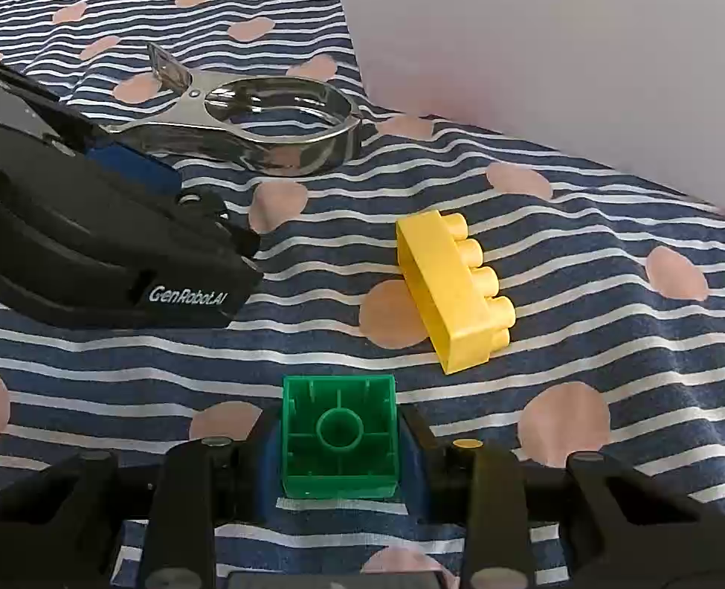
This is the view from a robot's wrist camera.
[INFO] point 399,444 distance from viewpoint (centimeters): 12.3
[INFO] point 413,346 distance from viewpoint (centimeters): 17.4
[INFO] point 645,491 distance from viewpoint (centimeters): 7.4
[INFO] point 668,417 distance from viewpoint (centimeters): 13.4
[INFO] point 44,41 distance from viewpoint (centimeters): 29.8
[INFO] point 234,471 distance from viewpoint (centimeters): 9.3
